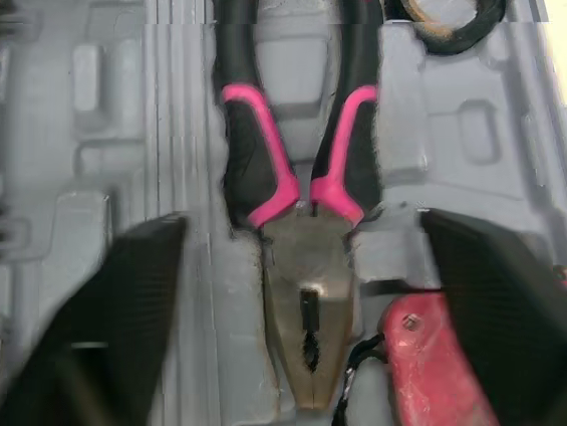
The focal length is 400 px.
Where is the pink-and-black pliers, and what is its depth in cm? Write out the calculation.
Pixel: (305, 250)
Opposite edges: (225, 175), (380, 176)
Span in the image = √((380 - 225)² + (176 - 175)²) = 155 px
Actual span ≈ 4.7 cm
Depth = focal length × actual span / span in the image = 400 × 4.7 / 155 = 12.1 cm
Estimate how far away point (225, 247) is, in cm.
12.0
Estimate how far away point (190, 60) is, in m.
0.133
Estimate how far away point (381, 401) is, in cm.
12.0
